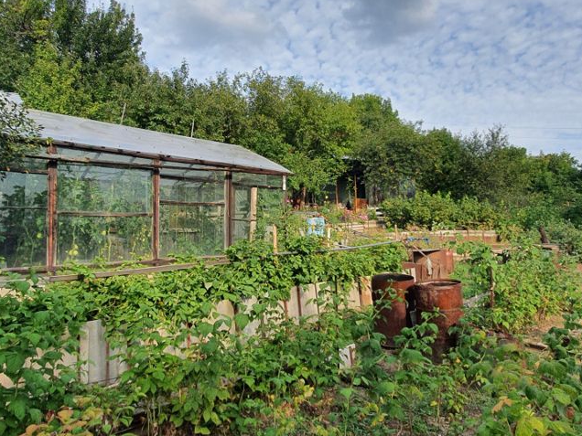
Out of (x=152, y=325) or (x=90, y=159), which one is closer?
(x=152, y=325)

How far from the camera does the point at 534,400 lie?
2.20 metres

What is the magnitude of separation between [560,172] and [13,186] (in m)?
41.0

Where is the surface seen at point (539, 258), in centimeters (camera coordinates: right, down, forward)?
(392, 63, 656)

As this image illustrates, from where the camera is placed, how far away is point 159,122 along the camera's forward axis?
1884cm

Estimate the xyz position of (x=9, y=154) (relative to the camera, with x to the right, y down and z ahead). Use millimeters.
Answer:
(-4065, -919, 5895)

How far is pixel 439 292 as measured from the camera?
15.1ft

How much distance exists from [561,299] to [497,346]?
358 cm

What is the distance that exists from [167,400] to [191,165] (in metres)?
7.08

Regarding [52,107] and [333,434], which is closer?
[333,434]

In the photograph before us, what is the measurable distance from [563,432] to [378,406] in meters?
1.24

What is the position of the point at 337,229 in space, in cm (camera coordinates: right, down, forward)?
(152, 37, 1352)

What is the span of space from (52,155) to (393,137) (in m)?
20.2

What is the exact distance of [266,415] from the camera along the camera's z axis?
3270 mm

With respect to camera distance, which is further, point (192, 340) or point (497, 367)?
point (192, 340)

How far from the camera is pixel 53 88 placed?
15873 mm

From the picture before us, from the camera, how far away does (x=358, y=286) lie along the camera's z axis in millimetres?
6721

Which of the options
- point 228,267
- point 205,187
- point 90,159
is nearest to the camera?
point 228,267

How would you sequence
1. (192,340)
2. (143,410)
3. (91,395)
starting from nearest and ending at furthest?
(91,395) < (143,410) < (192,340)

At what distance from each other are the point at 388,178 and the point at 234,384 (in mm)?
21940

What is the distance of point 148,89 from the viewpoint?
757 inches

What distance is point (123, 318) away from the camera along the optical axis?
13.0 feet

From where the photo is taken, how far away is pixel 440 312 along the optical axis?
14.6 ft
